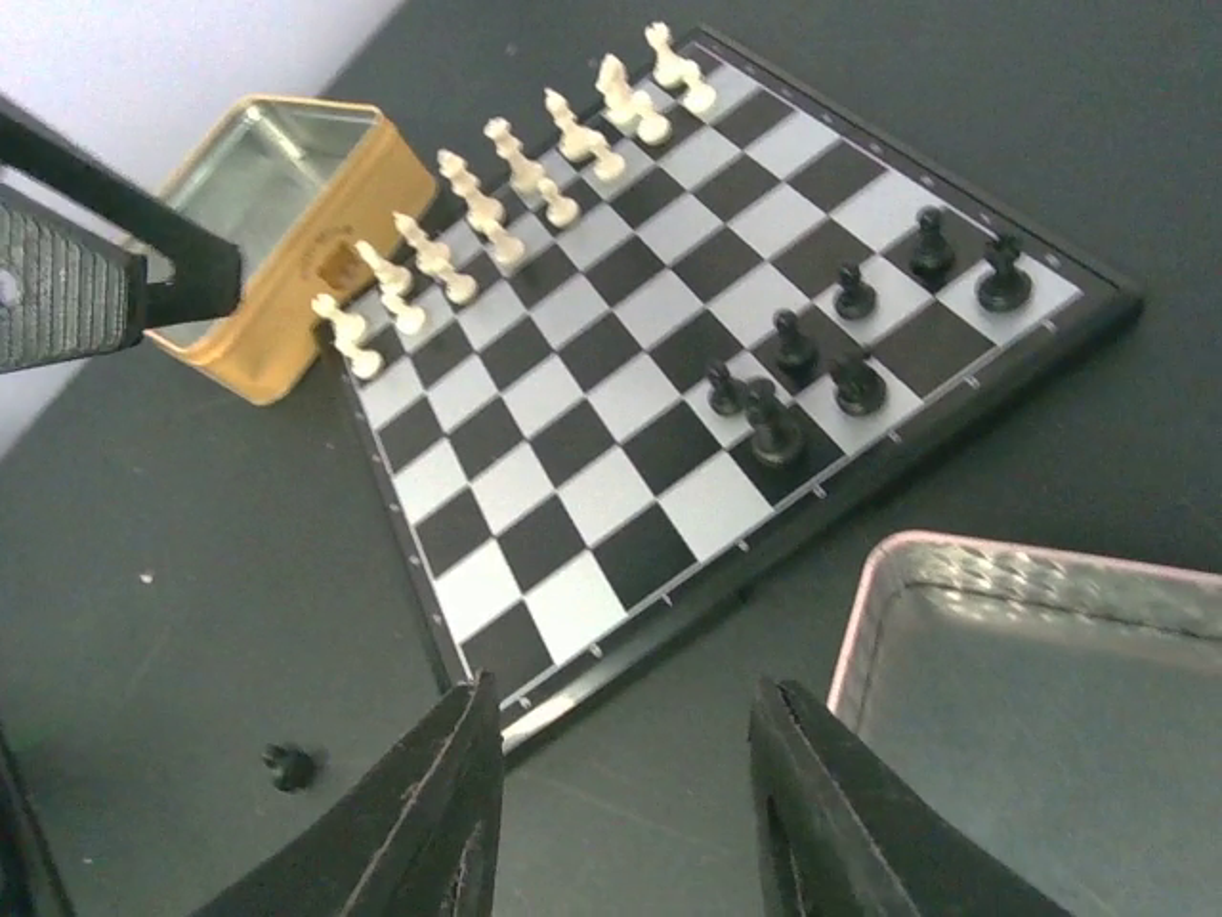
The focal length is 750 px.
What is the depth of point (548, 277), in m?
0.36
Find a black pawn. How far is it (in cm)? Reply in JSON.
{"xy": [854, 300], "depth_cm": 27.7}
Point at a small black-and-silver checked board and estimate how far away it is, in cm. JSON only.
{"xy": [579, 511], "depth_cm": 29.3}
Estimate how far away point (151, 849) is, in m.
0.32
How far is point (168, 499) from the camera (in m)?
0.44
